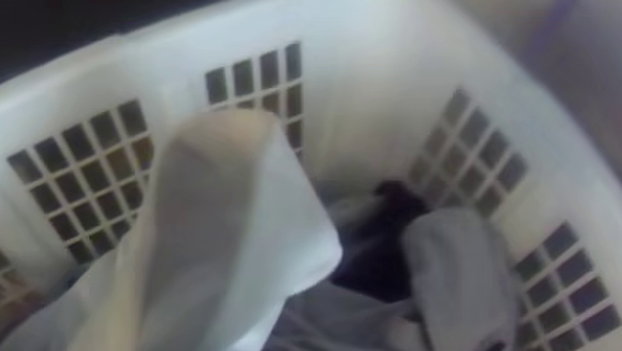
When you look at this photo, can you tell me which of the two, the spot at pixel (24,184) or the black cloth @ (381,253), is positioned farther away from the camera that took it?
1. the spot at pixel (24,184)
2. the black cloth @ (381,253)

2.

